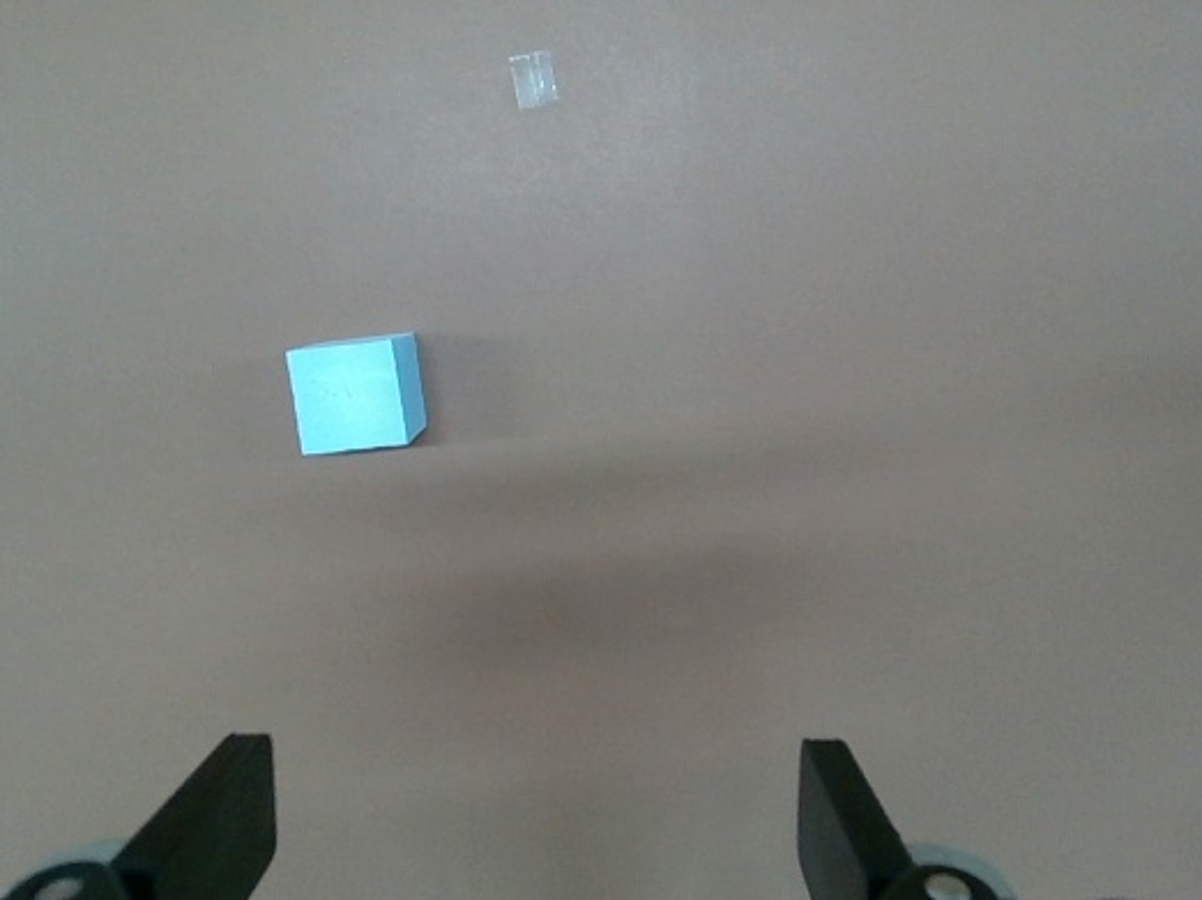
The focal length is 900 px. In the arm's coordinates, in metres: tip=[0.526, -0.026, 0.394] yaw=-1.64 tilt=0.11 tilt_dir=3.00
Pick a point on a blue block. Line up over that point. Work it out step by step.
Blue block: pixel (355, 387)
Where the gripper would land: (585, 393)
Error right in the image ≈ -0.128 m
Error up in the image ≈ 0.014 m
Image right, in the arm's axes = (cos(yaw), sin(yaw)) = (cos(-1.64), sin(-1.64)) = (-0.069, -0.998)
Image up, in the arm's axes = (-sin(yaw), cos(yaw)) = (0.998, -0.069)
Move = error right × image right + error up × image up = -0.128 × (-0.069, -0.998) + 0.014 × (0.998, -0.069) = (0.023, 0.127) m
Target = tip + move = (0.526, -0.026) + (0.023, 0.127) = (0.549, 0.101) m
Length of the move = √(0.023² + 0.127²) = 0.129 m
Lined up before the move (within 0.02 m)? 0.129 ≥ 0.02, so no
